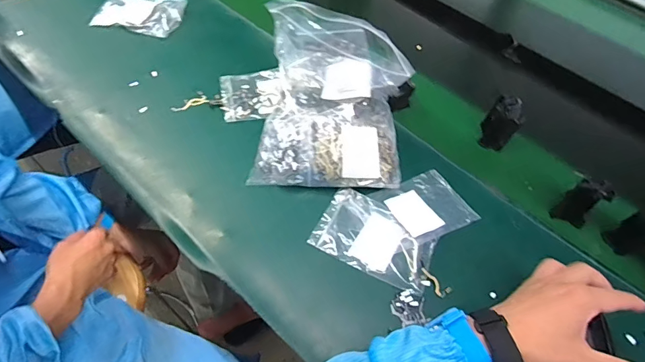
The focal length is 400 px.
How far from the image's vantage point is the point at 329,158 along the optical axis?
530 mm

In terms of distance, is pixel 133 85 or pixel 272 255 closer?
pixel 272 255

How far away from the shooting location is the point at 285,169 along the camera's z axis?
21.19 inches

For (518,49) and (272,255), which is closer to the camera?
(272,255)

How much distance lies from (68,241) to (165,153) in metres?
0.185

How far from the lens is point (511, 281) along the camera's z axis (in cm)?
48.9

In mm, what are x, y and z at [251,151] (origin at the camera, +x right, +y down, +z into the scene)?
(-102, -43, 586)

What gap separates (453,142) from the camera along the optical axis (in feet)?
2.117

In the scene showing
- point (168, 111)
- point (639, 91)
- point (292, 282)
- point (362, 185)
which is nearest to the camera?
point (292, 282)

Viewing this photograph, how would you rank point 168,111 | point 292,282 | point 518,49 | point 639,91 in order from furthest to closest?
point 639,91
point 518,49
point 168,111
point 292,282

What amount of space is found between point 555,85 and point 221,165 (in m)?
0.600

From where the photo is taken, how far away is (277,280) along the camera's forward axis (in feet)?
1.582

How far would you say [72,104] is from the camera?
61.5 cm

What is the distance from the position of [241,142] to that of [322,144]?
5.28 inches

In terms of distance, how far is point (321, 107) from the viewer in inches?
23.91

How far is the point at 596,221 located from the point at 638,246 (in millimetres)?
59

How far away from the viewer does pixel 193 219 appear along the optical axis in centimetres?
52.6

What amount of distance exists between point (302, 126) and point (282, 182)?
0.262 feet

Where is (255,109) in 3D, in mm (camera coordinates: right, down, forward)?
(-103, -110, 629)

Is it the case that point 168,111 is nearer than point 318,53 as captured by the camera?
No

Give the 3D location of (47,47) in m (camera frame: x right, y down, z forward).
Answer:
(-0.463, -0.226, 0.687)

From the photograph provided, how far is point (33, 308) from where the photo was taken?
1.617 feet

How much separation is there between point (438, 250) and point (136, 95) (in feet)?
1.671
